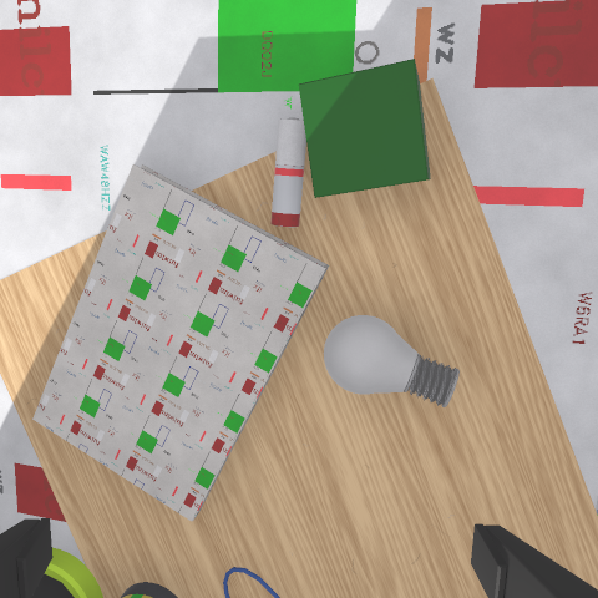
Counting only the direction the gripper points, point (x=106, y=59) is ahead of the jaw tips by 30.5 centimeters.
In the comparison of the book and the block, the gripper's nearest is the block.
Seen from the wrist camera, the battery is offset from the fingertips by 1.6 centimeters to the right.
